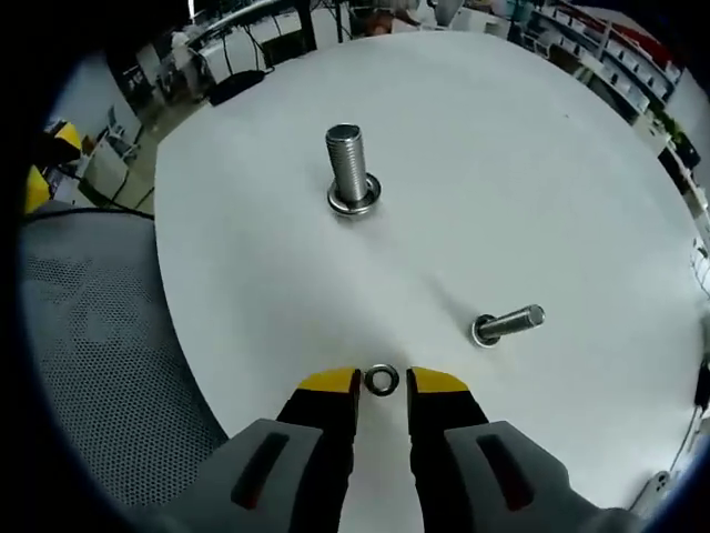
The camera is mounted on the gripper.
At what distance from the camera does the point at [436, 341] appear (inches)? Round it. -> 5 in, roughly.
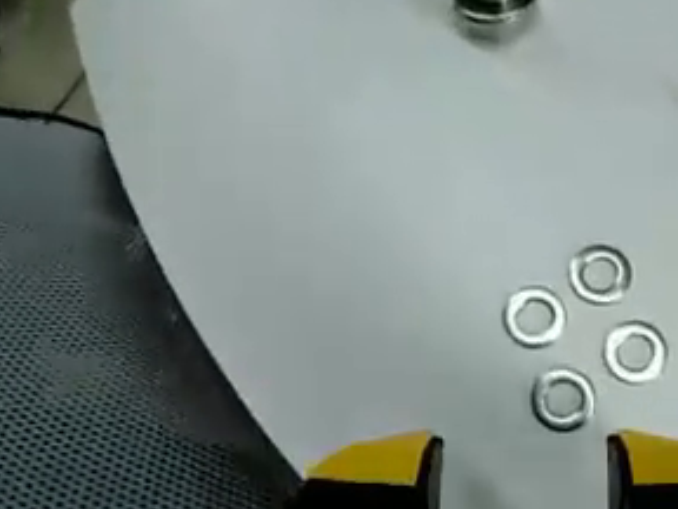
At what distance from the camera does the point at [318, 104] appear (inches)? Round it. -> 8 in, roughly.
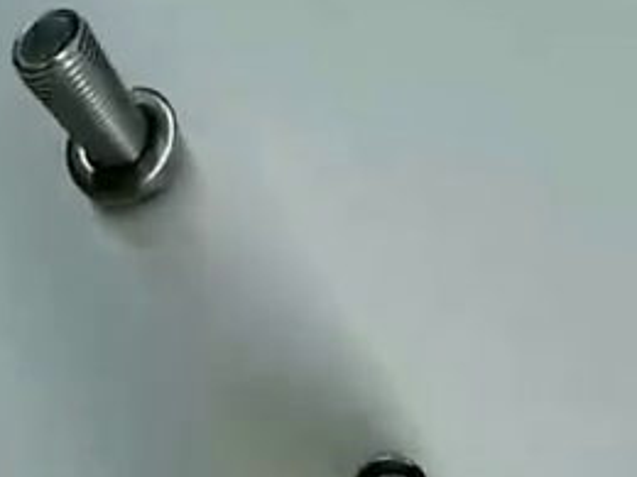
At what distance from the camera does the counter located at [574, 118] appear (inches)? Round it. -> 7 in, roughly.
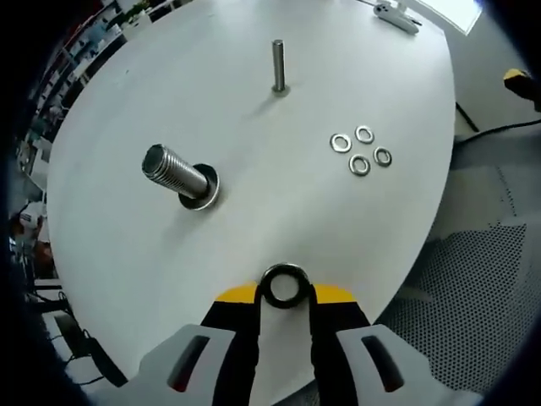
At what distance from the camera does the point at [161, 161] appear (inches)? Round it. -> 3 in, roughly.
